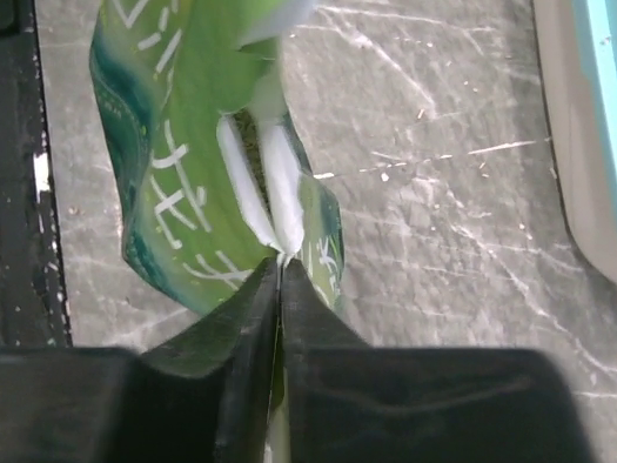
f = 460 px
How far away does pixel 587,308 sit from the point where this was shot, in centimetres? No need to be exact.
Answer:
38 centimetres.
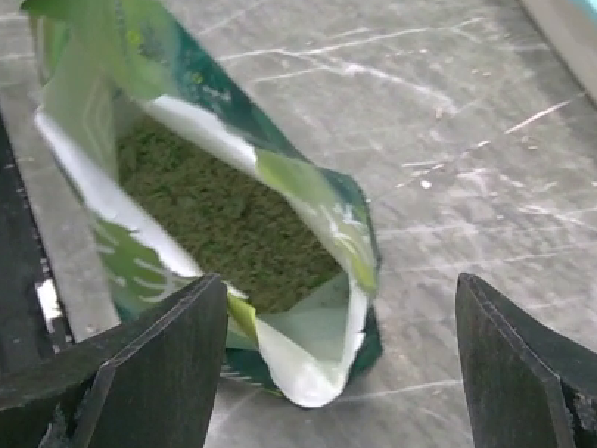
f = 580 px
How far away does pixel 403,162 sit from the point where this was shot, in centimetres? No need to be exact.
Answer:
42 centimetres.
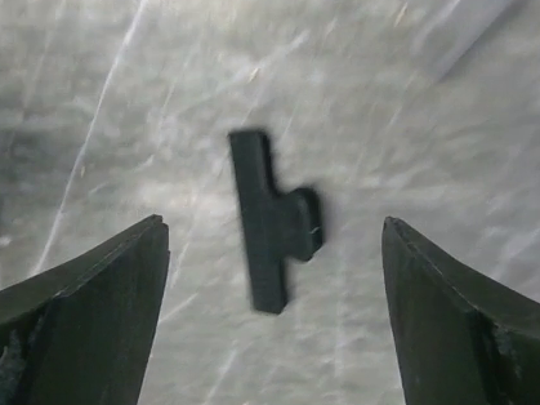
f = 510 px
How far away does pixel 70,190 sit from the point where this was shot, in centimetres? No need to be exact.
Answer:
29 centimetres.
